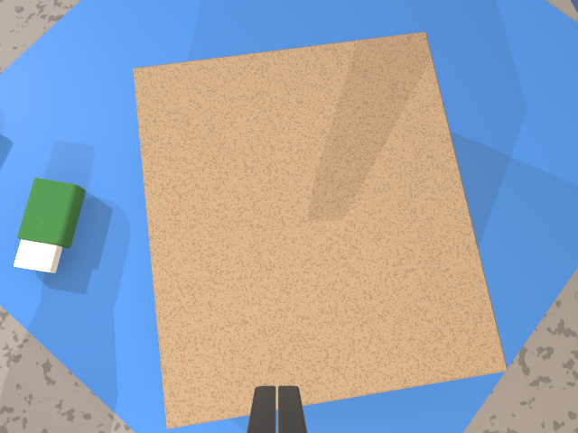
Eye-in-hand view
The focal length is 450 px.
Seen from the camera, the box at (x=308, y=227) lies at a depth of 18.6 centimeters.
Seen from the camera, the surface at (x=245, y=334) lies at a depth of 17.6 centimeters.
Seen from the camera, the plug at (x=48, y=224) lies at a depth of 24.4 centimeters.
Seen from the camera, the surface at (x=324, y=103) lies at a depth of 19.7 centimeters.
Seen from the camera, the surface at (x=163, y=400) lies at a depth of 24.1 centimeters.
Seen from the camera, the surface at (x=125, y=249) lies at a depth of 25.7 centimeters.
